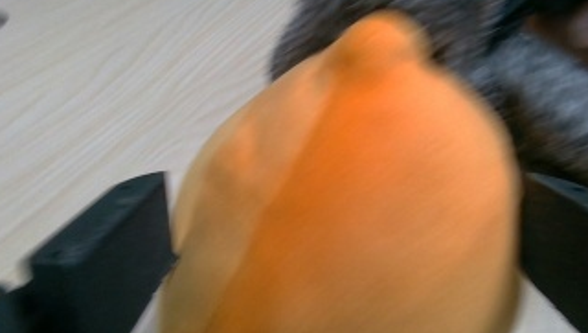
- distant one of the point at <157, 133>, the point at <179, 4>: point at <179, 4>
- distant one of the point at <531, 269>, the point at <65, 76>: point at <65, 76>
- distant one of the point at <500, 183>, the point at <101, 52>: point at <101, 52>
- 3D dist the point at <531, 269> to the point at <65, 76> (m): 0.338
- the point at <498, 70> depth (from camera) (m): 0.127
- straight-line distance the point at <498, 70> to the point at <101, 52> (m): 0.321
